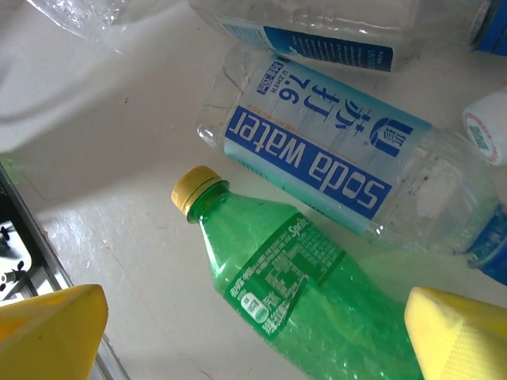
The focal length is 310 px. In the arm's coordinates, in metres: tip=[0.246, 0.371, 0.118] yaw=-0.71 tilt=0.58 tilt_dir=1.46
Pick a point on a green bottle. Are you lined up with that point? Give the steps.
Green bottle: at (287, 279)
Where the gripper would land: (291, 267)
Gap right in the picture ≈ -0.002 m
Gap up in the picture ≈ -0.004 m
Picture right, in the arm's axes = (cos(yaw), sin(yaw)) = (cos(-0.71), sin(-0.71)) = (0.758, -0.652)
Picture up, in the arm's axes = (-sin(yaw), cos(yaw)) = (0.652, 0.758)
Move = gap right × picture right + gap up × picture up = -0.002 × (0.758, -0.652) + (-0.004) × (0.652, 0.758) = (-0.004, -0.002) m
New position = tip + move = (0.246, 0.371) + (-0.004, -0.002) = (0.242, 0.369) m
Distance to move = √((-0.004)² + (-0.002)²) = 0.004 m
Lined up (within 0.02 m)? 0.004 < 0.02, so yes
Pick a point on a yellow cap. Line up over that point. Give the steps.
Yellow cap: at (191, 186)
Where the gripper would land: (291, 267)
Gap right in the picture ≈ -0.060 m
Gap up in the picture ≈ 0.036 m
Picture right, in the arm's axes = (cos(yaw), sin(yaw)) = (cos(-0.71), sin(-0.71)) = (0.758, -0.652)
Picture up, in the arm's axes = (-sin(yaw), cos(yaw)) = (0.652, 0.758)
Move = gap right × picture right + gap up × picture up = -0.060 × (0.758, -0.652) + 0.036 × (0.652, 0.758) = (-0.022, 0.066) m
New position = tip + move = (0.246, 0.371) + (-0.022, 0.066) = (0.224, 0.437) m
Distance to move = √((-0.022)² + 0.066²) = 0.070 m
Lined up to begin with (within 0.02 m)? 0.070 ≥ 0.02, so no
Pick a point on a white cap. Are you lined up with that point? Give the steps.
White cap: at (485, 118)
Where the gripper would land: (291, 267)
Gap right in the picture ≈ 0.075 m
Gap up in the picture ≈ 0.063 m
Picture right, in the arm's axes = (cos(yaw), sin(yaw)) = (cos(-0.71), sin(-0.71)) = (0.758, -0.652)
Picture up, in the arm's axes = (-sin(yaw), cos(yaw)) = (0.652, 0.758)
Move = gap right × picture right + gap up × picture up = 0.075 × (0.758, -0.652) + 0.063 × (0.652, 0.758) = (0.098, -0.001) m
New position = tip + move = (0.246, 0.371) + (0.098, -0.001) = (0.344, 0.370) m
Distance to move = √(0.098² + (-0.001)²) = 0.098 m
Lined up (within 0.02 m)? 0.098 ≥ 0.02, so no
